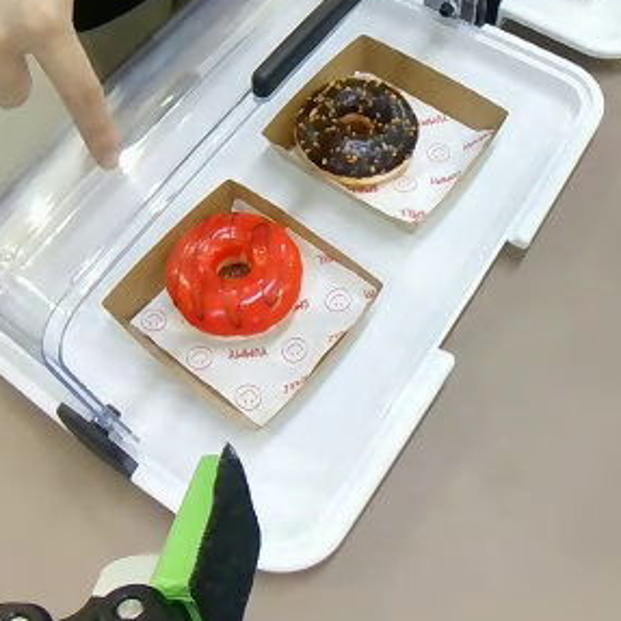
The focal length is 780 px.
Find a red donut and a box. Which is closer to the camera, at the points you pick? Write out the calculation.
Red donut: pixel (234, 273), depth: about 52.7 cm
Box: pixel (461, 107), depth: about 61.4 cm
Comparison: 52.7 < 61.4
Closer to the camera: red donut
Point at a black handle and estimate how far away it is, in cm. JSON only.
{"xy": [340, 3], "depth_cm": 41.6}
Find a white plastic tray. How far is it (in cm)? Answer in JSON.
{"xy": [316, 464], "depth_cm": 47.6}
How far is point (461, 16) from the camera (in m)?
0.648
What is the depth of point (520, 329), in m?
0.538
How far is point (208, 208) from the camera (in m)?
0.544
